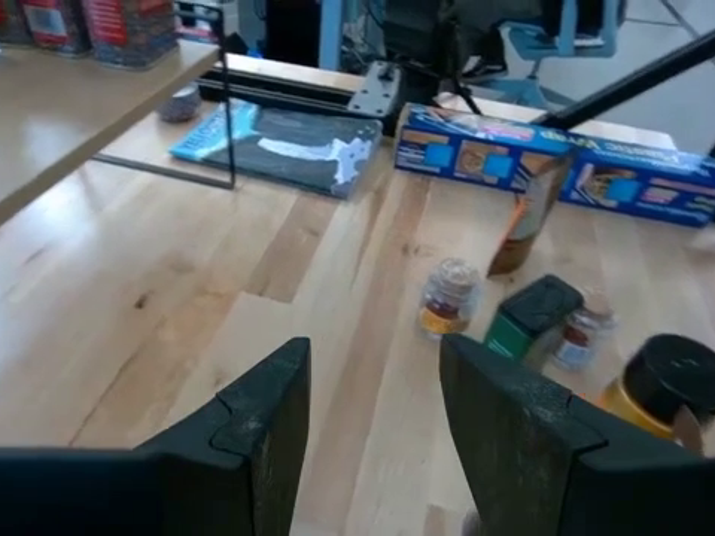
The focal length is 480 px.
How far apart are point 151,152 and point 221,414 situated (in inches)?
21.80

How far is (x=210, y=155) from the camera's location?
54.3cm

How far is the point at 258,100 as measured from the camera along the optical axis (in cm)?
65.5

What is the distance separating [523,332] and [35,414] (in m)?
0.316

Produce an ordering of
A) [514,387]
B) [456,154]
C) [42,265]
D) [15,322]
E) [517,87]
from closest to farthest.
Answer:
[514,387]
[15,322]
[42,265]
[456,154]
[517,87]

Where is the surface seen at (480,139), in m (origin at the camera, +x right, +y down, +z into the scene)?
(0.133, -0.140, 0.534)

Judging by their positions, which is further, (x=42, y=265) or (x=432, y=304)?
(x=42, y=265)

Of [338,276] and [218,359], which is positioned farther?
[338,276]

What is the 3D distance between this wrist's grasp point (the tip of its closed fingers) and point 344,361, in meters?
0.257

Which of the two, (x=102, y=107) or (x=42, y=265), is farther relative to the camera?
(x=42, y=265)

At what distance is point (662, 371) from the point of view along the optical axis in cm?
24.6

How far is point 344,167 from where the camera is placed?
0.550m

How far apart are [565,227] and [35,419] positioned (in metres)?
0.507

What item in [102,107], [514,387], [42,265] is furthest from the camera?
[42,265]

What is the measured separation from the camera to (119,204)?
472 millimetres

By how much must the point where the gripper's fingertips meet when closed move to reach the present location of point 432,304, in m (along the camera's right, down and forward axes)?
(0.053, 0.008, 0.260)

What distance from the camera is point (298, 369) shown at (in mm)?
84

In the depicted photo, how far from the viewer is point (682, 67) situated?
51.5 centimetres

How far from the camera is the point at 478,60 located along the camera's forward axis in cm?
258.6

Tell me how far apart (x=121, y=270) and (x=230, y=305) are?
0.347ft

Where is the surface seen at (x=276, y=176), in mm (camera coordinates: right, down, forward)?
(-90, -101, 530)

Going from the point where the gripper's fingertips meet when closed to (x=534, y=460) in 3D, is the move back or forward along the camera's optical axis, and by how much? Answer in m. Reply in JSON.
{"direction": "back", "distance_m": 0.042}

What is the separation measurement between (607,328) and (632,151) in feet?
0.915

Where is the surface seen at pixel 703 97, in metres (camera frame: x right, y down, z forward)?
(1.660, -0.820, 2.412)

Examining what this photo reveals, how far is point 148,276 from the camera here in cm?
40.2

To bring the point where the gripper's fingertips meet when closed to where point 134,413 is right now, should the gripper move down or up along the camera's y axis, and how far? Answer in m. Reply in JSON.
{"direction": "down", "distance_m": 0.076}

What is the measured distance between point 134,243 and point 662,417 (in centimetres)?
41.2
